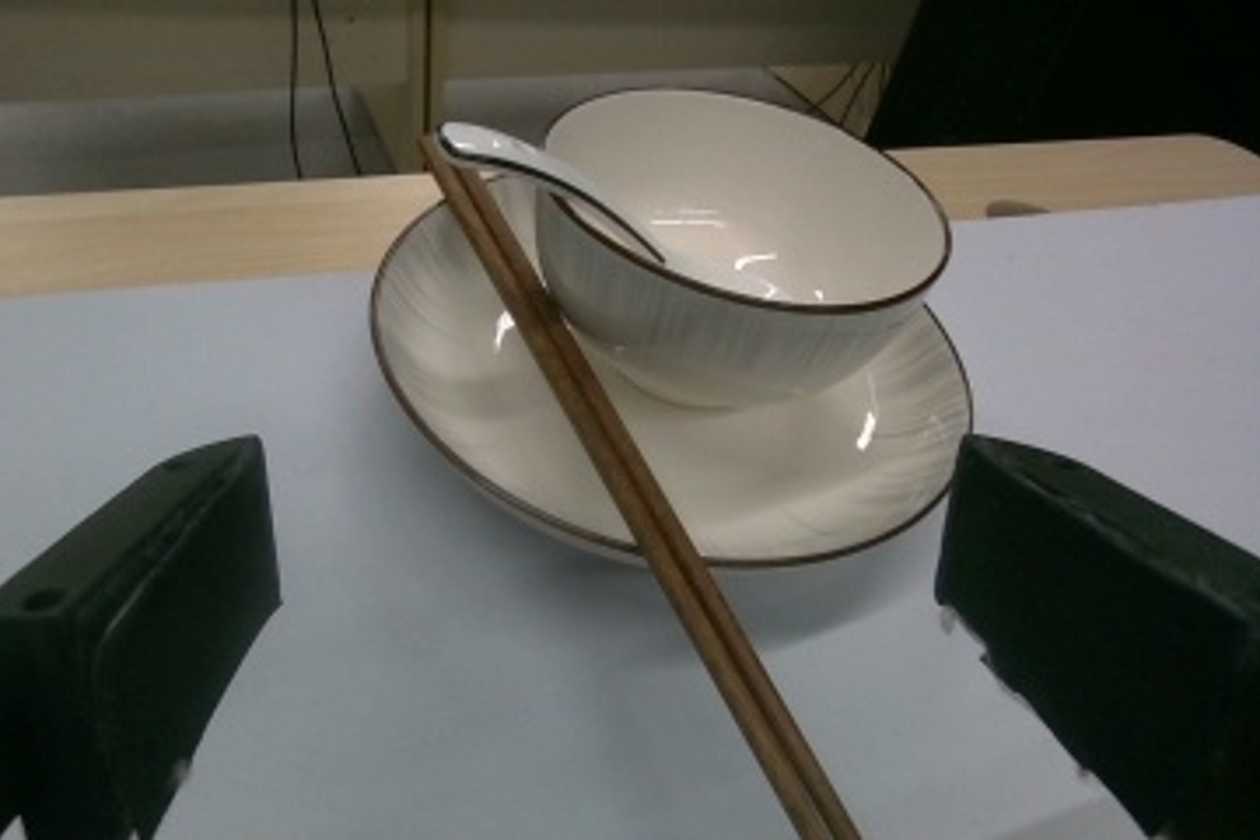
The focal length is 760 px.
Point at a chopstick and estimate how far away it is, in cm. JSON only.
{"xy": [663, 540], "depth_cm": 16.6}
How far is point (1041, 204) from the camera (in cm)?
40.2
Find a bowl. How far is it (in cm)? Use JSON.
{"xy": [796, 225], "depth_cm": 23.9}
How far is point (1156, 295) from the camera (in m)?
0.324
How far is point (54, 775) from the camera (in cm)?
6.2
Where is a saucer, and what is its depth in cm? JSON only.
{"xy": [796, 481], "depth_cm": 22.1}
